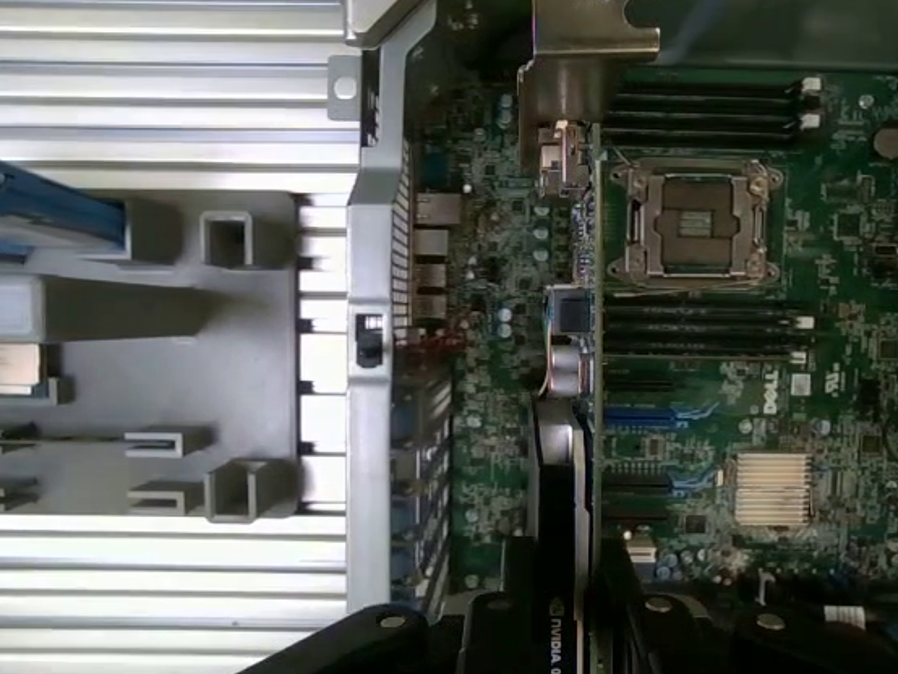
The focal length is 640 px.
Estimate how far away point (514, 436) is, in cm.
38.7
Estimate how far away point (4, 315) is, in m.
0.26
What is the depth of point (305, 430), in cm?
40.9
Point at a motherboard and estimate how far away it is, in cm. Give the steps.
Pixel: (748, 237)
Edges: (675, 69), (685, 578)
Size in the image = √((685 - 675)² + (578 - 69)²) = 509 px
Real size ≈ 30.4 cm
Depth = focal length × real size / size in the image = 640 × 30.4 / 509 = 38.2 cm
